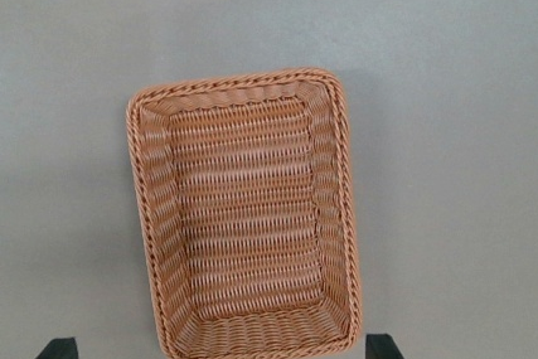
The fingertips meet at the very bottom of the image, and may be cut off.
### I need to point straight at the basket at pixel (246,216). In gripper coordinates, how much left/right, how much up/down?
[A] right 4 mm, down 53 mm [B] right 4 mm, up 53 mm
A

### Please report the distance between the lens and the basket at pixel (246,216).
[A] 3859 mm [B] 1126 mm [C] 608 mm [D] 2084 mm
C

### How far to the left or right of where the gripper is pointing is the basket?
Right 4 mm

